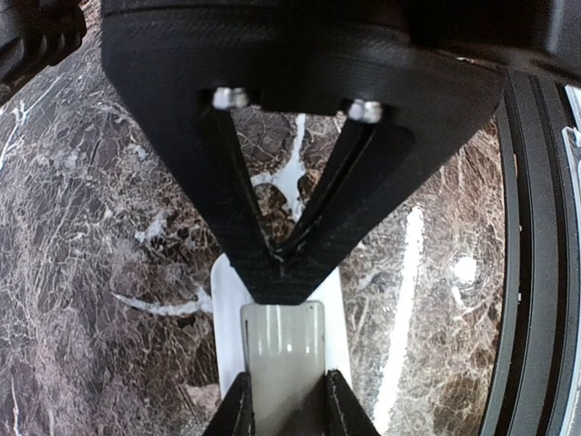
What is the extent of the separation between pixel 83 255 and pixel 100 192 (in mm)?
35

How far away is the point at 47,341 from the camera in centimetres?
12.3

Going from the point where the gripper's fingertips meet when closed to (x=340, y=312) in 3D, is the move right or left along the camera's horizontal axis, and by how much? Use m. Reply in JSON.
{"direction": "right", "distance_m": 0.021}

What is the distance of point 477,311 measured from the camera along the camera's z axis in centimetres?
11.8

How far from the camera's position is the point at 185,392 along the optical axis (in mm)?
115

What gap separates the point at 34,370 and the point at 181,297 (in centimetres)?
10.3

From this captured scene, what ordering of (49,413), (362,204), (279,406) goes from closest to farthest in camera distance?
1. (362,204)
2. (279,406)
3. (49,413)

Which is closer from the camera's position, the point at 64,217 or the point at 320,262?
the point at 320,262

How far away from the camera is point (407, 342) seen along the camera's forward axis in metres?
0.117

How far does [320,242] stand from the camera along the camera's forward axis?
0.238 ft

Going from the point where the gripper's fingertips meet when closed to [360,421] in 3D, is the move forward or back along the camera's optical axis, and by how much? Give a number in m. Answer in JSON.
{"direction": "back", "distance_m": 0.031}

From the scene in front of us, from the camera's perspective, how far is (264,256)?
0.250 feet

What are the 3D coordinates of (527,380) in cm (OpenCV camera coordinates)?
(11.8, 7.7, 10.3)

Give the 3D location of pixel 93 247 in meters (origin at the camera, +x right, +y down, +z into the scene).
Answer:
(-0.097, 0.014, 0.138)

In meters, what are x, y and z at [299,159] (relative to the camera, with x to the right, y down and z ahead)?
(0.008, -0.028, 0.146)

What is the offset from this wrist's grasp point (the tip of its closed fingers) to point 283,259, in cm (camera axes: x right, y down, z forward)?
(-0.2, -4.3, -0.9)

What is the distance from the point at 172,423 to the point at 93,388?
0.143ft

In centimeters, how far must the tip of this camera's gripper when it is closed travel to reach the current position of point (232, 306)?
4.1

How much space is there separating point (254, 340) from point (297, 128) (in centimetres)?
10.5

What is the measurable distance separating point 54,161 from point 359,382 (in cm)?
21.0

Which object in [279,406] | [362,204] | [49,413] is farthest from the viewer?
[49,413]

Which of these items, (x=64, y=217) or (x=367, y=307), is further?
(x=64, y=217)

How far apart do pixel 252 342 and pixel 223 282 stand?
0.144 ft

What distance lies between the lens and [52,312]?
128mm

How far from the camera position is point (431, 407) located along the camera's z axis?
0.348 ft

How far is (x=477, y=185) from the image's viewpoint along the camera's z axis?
13.6 cm

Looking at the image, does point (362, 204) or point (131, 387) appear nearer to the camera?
point (362, 204)
